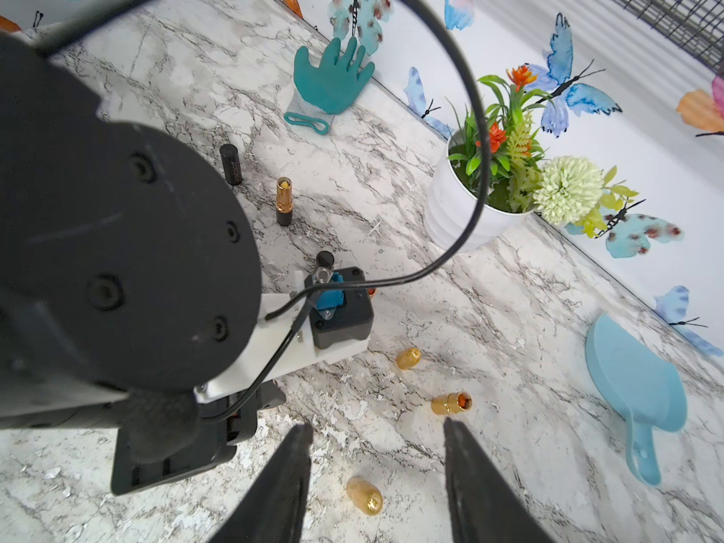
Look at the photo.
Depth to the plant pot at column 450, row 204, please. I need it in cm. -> 35.1
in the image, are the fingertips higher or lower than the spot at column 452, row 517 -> higher
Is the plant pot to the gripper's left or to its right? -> right
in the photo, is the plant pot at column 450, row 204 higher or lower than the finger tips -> higher
